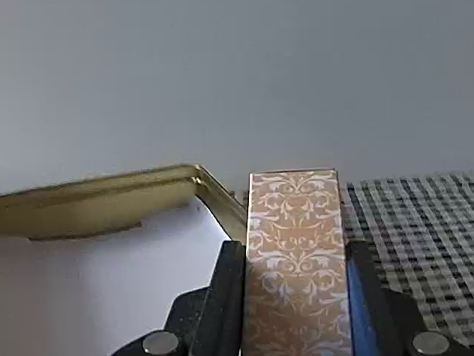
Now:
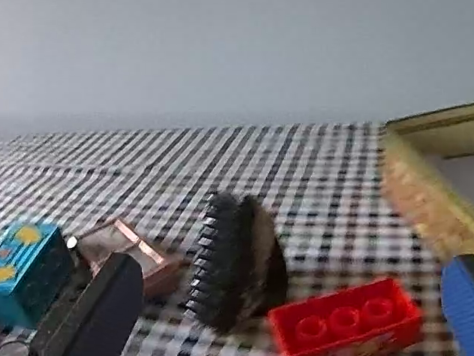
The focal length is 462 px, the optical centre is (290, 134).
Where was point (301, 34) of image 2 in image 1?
out of view
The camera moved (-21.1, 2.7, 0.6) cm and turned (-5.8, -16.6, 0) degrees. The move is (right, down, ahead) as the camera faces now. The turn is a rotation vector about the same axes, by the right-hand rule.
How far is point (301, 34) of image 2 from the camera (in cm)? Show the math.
Same point in image 1: out of view, so can't triangulate
Depth by eye ≈ 43.2 cm
